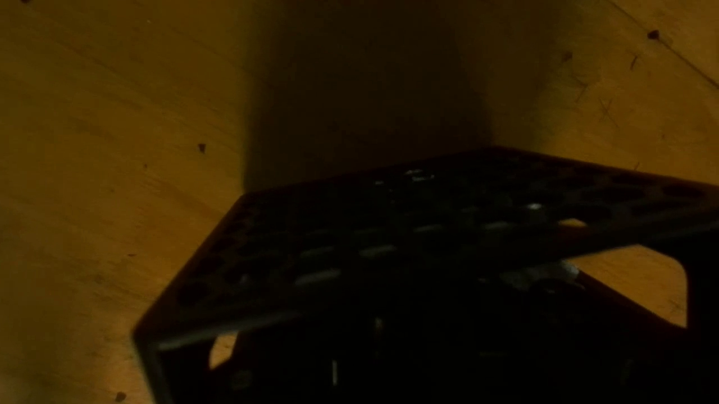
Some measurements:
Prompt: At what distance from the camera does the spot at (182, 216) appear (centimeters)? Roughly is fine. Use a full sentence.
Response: From the viewpoint of this photo, the spot at (182, 216) is 20 centimeters away.

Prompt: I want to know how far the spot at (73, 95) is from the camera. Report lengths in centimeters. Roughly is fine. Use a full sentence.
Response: Relative to the camera, the spot at (73, 95) sits at a depth of 18 centimeters.

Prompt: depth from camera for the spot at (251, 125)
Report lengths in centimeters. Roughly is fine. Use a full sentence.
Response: The range from the camera to the spot at (251, 125) is 20 centimeters.

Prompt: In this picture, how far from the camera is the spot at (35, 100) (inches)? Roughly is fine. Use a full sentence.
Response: From the lens, the spot at (35, 100) is about 7 inches away.

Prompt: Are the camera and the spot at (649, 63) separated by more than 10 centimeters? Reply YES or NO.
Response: YES

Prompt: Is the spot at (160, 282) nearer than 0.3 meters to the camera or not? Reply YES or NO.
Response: YES

